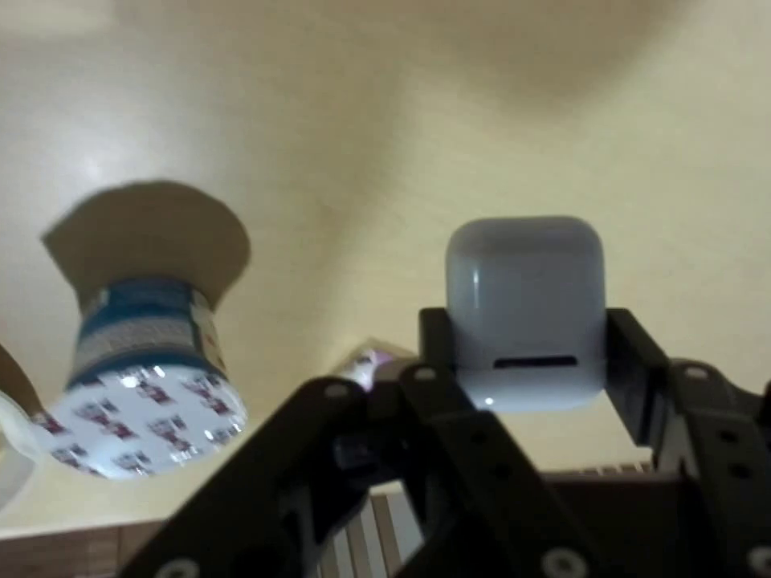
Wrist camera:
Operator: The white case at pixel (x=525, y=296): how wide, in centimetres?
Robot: 4.2 centimetres.
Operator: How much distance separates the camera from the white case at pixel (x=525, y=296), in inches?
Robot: 6.1 inches.
